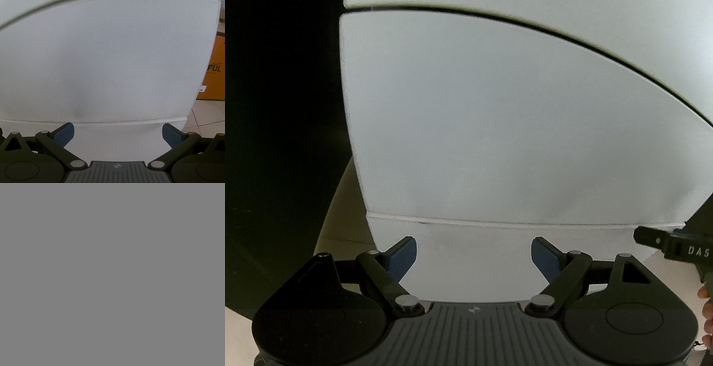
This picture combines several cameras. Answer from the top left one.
Question: The surface at (x=110, y=13) — depth in cm?
Answer: Around 7.5 cm.

Question: For this photo, is the surface at (x=26, y=107) or the surface at (x=171, y=46) closer to the camera?
Answer: The nearer one is the surface at (x=171, y=46).

Question: How much further from the camera does the surface at (x=222, y=113) appear to be than the surface at (x=87, y=13) in cm?
Answer: Around 35.9 cm, I think.

Question: From this vantage point, how far off is the surface at (x=25, y=22) in cm?
Answer: Maybe 7.7 cm.

